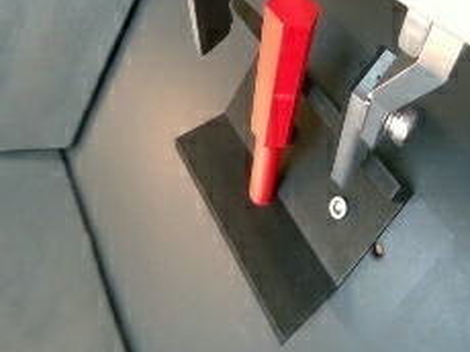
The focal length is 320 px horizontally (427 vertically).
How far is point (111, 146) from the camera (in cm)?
31.9
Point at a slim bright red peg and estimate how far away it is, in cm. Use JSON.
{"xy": [289, 15], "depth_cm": 12.6}
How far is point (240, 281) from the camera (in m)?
0.226
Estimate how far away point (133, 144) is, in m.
0.301
